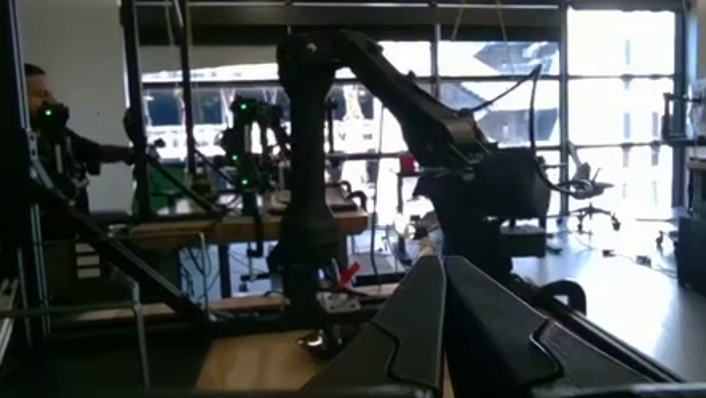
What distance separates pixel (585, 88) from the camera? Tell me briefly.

I'd estimate 463 cm.

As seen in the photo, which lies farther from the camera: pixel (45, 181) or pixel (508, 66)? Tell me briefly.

Pixel (508, 66), by depth.

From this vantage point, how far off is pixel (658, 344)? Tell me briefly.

Close to 255 cm.

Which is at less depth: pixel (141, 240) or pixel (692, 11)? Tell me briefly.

Pixel (141, 240), by the look of it.

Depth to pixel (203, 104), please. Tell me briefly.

Approximately 451 cm.

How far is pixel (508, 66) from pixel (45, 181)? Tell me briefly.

The distance is about 447 cm.

